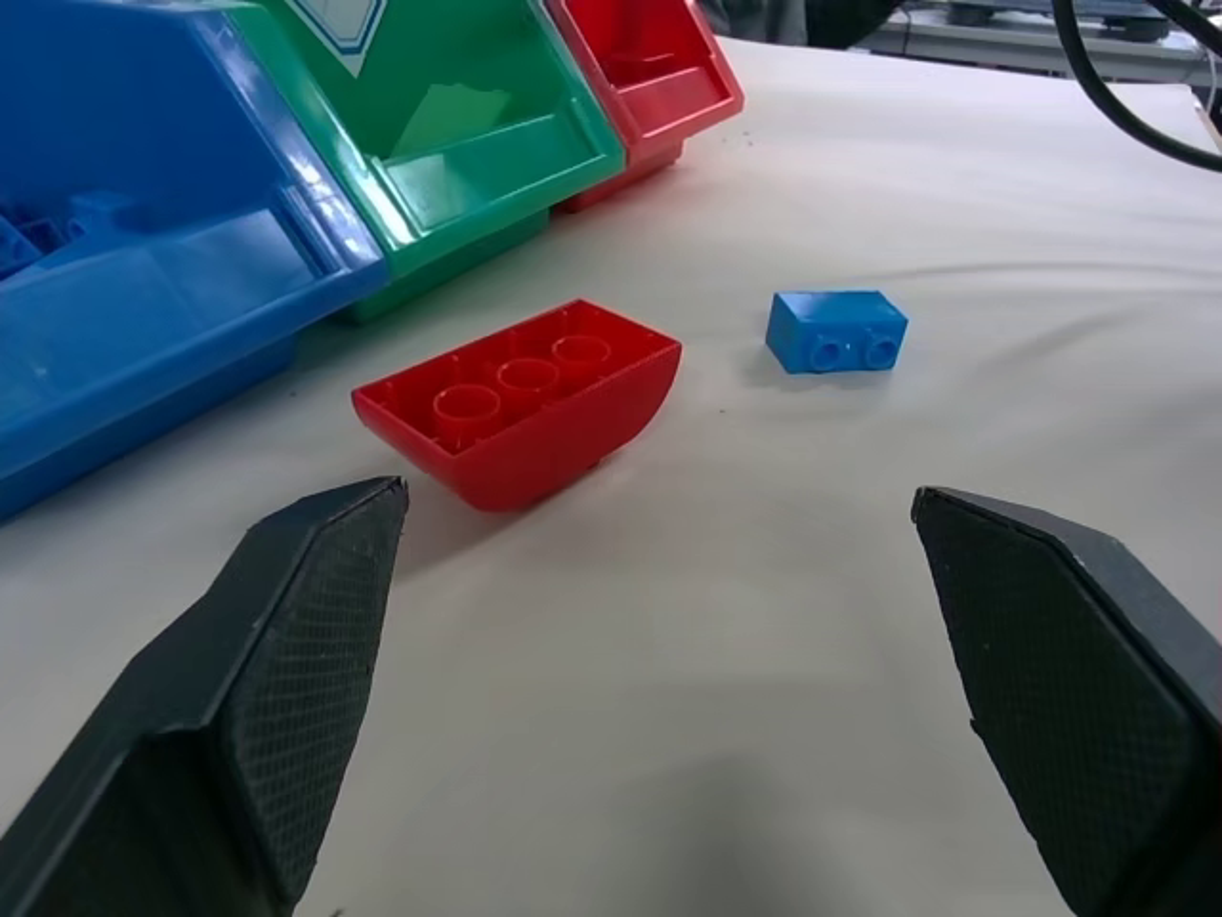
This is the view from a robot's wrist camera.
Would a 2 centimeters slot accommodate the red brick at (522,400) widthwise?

No.

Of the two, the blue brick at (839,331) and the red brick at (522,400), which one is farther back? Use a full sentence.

Between the blue brick at (839,331) and the red brick at (522,400), the more distant from the lens is the blue brick.

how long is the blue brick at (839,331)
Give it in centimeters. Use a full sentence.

The span of the blue brick at (839,331) along its longest direction is 3.8 centimeters.

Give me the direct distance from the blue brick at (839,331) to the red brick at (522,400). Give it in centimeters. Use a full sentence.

The distance of the blue brick at (839,331) from the red brick at (522,400) is about 9.7 centimeters.

